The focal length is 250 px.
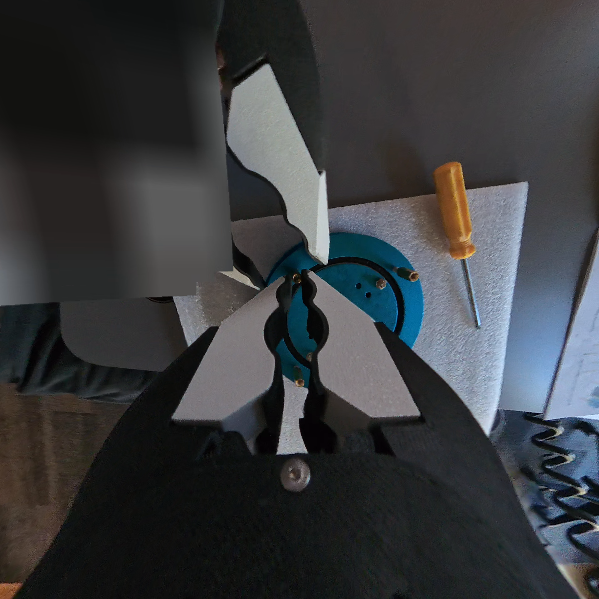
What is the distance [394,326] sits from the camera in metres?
0.183

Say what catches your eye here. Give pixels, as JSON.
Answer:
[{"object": "small brass standoff", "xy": [295, 277]}]

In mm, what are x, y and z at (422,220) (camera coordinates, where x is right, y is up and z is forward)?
(94, 61, 193)

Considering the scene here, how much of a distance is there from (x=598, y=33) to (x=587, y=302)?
0.209 meters

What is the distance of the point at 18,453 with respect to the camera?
0.986 metres

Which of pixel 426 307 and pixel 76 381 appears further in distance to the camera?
pixel 76 381

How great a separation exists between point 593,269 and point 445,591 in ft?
1.041

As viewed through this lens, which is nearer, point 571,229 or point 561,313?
point 571,229

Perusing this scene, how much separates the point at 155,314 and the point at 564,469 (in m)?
2.299

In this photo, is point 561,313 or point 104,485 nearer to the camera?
point 104,485

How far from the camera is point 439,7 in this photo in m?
0.157

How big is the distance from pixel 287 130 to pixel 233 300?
0.126 metres

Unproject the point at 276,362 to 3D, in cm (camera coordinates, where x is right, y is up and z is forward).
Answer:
(-0.7, -2.0, 8.0)

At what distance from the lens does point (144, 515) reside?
0.045m

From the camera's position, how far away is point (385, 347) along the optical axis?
0.086 m

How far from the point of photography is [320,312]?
0.102 meters

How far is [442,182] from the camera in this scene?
0.567ft

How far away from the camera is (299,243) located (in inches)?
7.15
